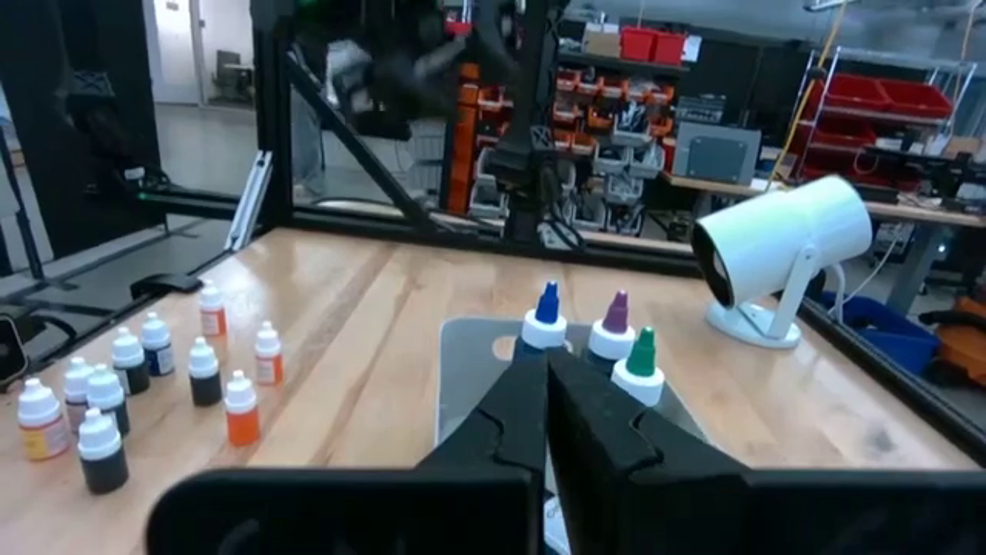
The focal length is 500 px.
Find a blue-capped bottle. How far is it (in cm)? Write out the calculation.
Pixel: (546, 326)
Edges: (524, 317), (566, 332)
Size in pixels = sqrt((566 - 524)^2 + (332 - 317)^2) = 45 px
Physical size ≈ 2.8 cm
Distance from the camera = focal length * physical size / size in pixels = 500 * 2.8 / 45 = 31.1 cm
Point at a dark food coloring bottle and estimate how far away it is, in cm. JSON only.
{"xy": [100, 444], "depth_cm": 26.6}
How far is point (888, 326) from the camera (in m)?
2.423
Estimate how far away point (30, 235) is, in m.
2.251
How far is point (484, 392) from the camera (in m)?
0.365
